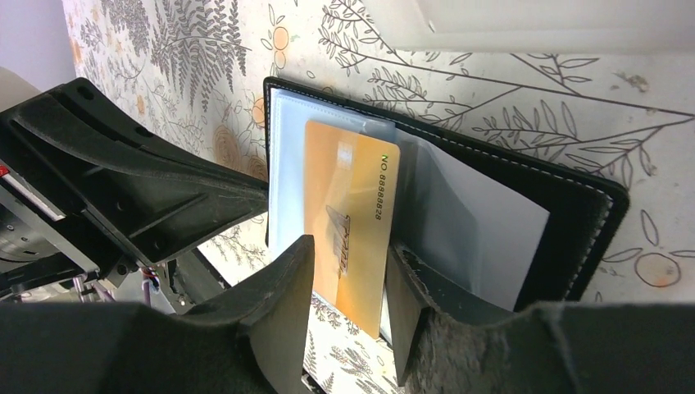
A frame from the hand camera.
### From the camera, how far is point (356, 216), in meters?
That's 0.142 meters.

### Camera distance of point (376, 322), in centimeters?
Looks like 14.9 centimeters.

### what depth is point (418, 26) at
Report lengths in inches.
Roughly 3.3 inches from the viewpoint.

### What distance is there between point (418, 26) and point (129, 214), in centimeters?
approx 18.1 centimeters

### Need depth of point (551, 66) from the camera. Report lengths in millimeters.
About 97 millimeters from the camera.

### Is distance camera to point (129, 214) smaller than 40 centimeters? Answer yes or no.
yes

